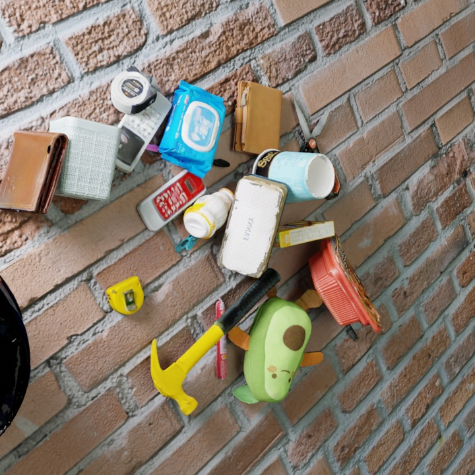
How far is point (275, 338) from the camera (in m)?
1.09
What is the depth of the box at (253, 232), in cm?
105.8
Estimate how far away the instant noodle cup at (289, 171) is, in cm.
109.5
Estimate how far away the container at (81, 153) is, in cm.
91.4
